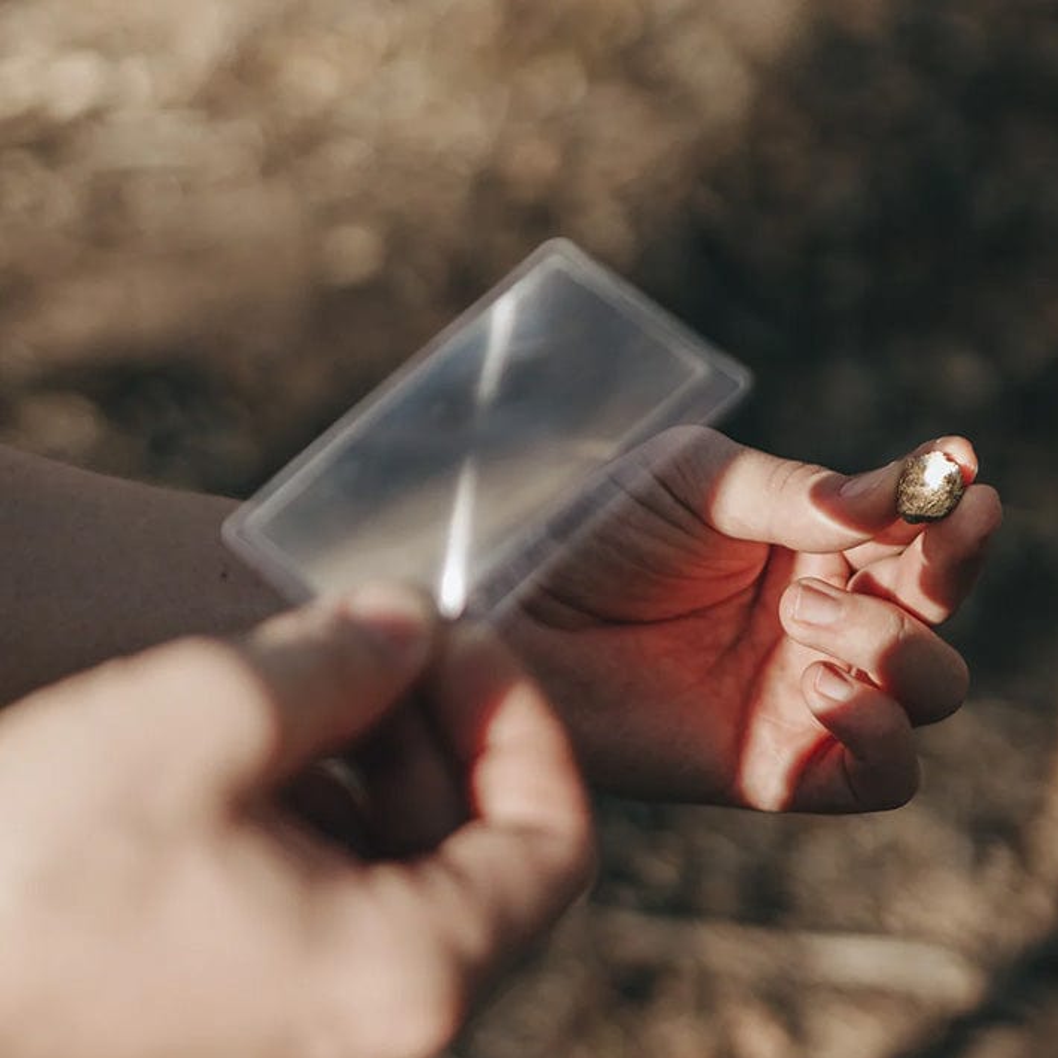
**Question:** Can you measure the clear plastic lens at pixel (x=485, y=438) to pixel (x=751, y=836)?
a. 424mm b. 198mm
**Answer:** b

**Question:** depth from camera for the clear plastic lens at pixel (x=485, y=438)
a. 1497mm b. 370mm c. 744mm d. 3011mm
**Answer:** b

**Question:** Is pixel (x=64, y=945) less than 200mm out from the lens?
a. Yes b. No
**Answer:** b

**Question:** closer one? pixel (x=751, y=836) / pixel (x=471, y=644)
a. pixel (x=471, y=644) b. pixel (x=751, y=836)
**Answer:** a

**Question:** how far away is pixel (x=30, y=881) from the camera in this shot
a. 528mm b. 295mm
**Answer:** b

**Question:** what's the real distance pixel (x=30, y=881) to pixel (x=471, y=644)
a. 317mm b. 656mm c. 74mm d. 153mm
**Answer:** c

